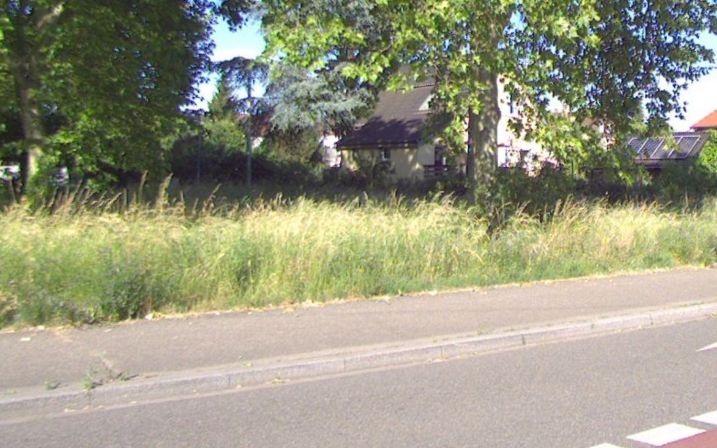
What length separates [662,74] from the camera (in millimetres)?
16370

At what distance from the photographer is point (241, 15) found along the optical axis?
27.4m

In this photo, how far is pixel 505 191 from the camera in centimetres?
1557

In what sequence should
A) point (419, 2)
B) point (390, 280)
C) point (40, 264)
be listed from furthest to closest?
point (419, 2)
point (390, 280)
point (40, 264)

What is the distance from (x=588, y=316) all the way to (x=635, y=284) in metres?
2.63

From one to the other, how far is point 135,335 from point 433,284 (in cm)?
398

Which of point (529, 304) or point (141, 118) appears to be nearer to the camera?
point (529, 304)

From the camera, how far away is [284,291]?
31.8 ft

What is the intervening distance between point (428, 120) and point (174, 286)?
1340cm

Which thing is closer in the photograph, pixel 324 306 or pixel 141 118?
pixel 324 306

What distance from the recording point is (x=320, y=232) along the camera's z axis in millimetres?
10803

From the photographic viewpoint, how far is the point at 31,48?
21.4m

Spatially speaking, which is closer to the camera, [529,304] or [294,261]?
[529,304]

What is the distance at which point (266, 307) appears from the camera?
367 inches

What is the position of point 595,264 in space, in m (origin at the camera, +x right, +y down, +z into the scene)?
(3.55, 0.58, 12.35)

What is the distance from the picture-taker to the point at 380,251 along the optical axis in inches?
406

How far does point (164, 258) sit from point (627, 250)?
7318mm

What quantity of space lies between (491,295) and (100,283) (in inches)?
171

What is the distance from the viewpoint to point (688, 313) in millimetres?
9673

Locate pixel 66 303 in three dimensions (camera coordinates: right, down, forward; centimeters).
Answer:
(-267, 71, 838)

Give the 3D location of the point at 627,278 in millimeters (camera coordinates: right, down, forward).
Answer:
(3831, 765, 11669)

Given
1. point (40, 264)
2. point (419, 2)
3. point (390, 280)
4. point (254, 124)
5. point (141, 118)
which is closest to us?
point (40, 264)

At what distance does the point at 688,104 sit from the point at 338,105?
33875mm
